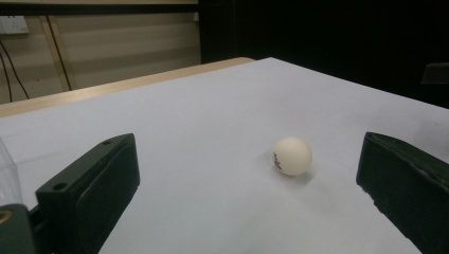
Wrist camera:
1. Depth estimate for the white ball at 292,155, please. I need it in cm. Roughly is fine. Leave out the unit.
22
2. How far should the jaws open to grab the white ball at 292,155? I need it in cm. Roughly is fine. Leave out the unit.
4
